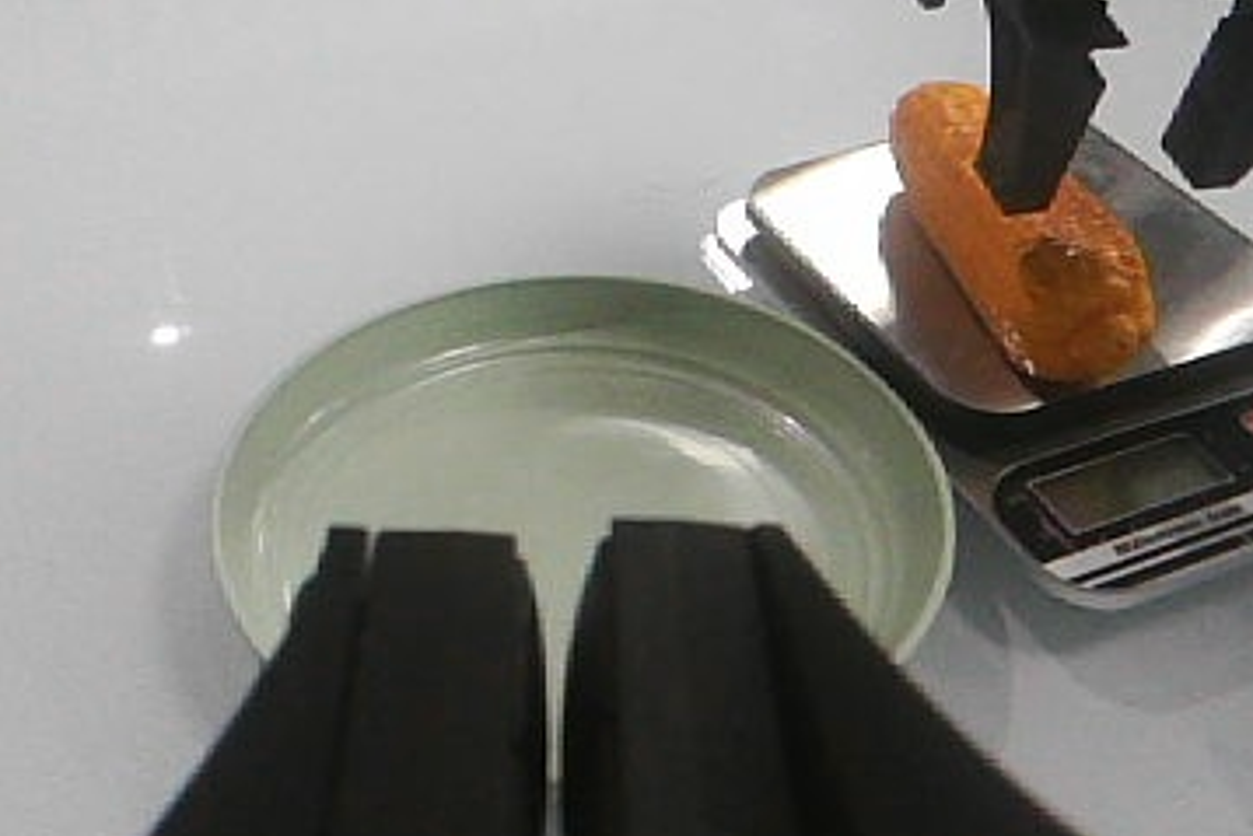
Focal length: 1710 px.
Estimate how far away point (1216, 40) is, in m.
0.438
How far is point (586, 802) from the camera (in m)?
0.092
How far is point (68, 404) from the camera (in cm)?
54.1
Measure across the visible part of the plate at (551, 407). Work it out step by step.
Actual size ≈ 19.6 cm
Opposite edges: (215, 524), (928, 444)
Size in the image = √((928 - 215)² + (524 - 444)²) = 717 px
